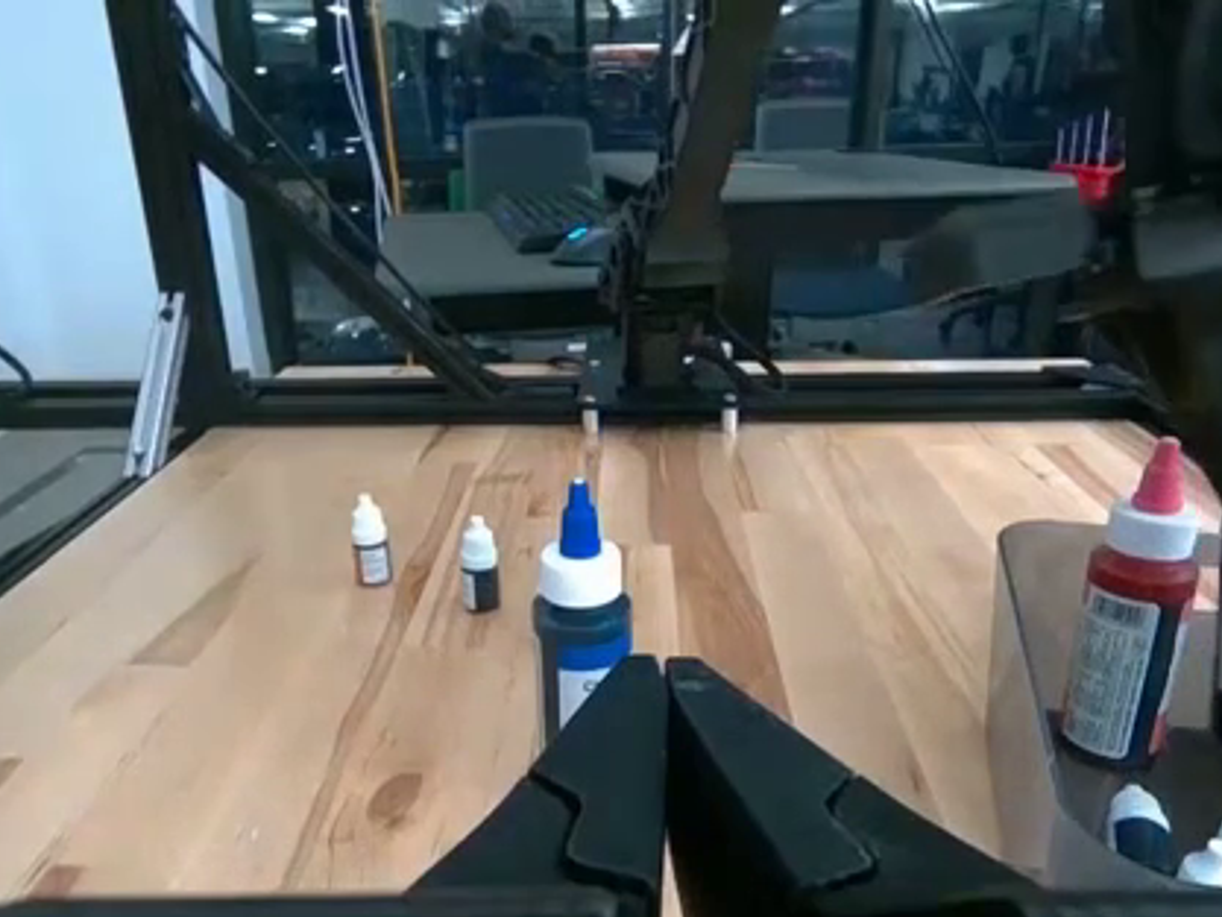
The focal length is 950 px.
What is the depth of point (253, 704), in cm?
41.2
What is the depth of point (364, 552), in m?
0.504
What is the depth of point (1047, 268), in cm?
23.7
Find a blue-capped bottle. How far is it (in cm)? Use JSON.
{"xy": [578, 613], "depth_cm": 31.4}
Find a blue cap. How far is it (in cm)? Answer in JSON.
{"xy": [578, 546], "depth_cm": 31.3}
